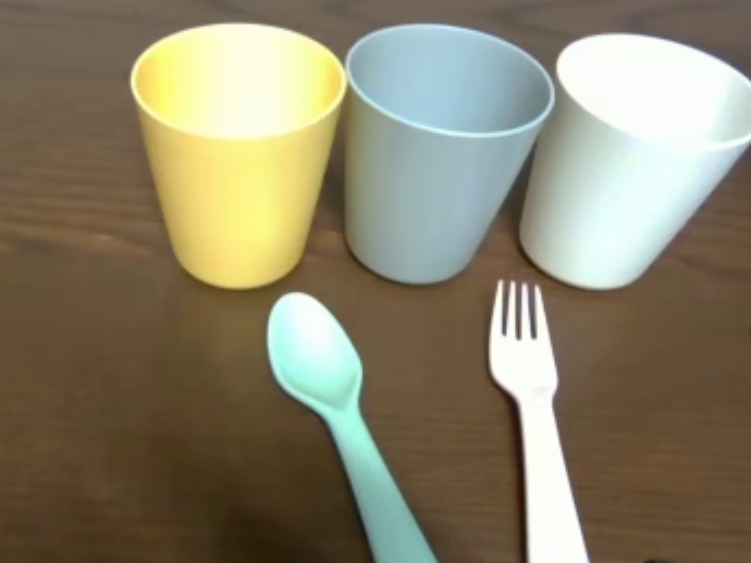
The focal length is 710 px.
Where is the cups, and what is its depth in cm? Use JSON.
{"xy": [450, 151], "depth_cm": 24.1}
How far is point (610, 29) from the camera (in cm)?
47.3
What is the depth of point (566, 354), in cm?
28.4
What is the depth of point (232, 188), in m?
0.25
